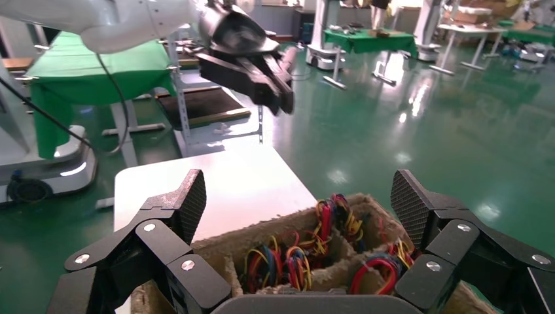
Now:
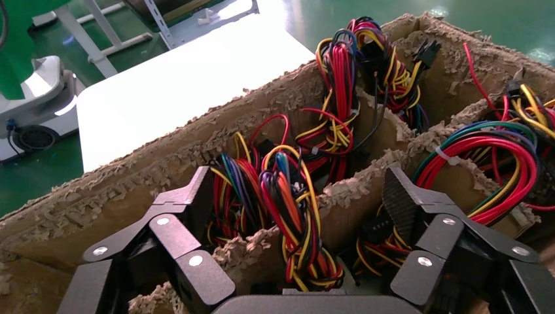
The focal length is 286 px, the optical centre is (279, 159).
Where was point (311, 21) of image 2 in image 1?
[299, 147]
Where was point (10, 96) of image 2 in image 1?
[43, 155]
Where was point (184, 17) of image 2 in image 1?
[202, 125]
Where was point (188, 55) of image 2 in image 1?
[211, 163]
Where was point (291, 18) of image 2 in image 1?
[281, 140]
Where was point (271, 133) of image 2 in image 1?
[285, 240]
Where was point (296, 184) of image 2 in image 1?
[301, 265]
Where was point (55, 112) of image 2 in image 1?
[61, 173]
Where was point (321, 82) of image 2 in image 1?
[315, 219]
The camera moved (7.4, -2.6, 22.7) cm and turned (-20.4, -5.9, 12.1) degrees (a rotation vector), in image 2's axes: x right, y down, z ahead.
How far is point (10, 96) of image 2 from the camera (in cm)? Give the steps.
In image 1: (43, 155)
Lens distortion: small
Without the rotation = (43, 155) rotated by (20.4, 5.9, -12.1) degrees = (75, 100)
Disparity in x = 75 − 10 = 65 px
Pixels from centre = 75 − 279 = -204 px
Depth = (focal length × move right − pixels from centre × move ahead) ÷ disparity = (286 × 7.4 − (-204) × 22.7) ÷ 65 = (2116.4 − (-4630.8)) ÷ 65 = 6747.2 ÷ 65 = 103.8 cm
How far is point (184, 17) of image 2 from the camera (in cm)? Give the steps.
In image 1: (202, 125)
Lens distortion: small
Without the rotation = (202, 125) rotated by (20.4, 5.9, -12.1) degrees = (210, 31)
Disparity in x = 210 − 184 = 26 px
Pixels from centre = 210 − 279 = -69 px
Depth = (focal length × move right − pixels from centre × move ahead) ÷ disparity = (286 × 7.4 − (-69) × 22.7) ÷ 26 = (2116.4 − (-1566.3)) ÷ 26 = 3682.7 ÷ 26 = 141.6 cm
